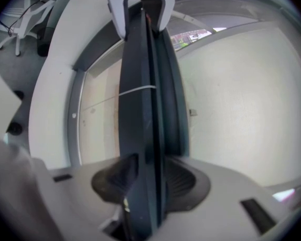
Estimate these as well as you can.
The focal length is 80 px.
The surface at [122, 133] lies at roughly 149mm from the camera.
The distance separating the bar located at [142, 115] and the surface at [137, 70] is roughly 85mm.
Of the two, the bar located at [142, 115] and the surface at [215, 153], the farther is the surface at [215, 153].
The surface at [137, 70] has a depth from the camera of 130mm.
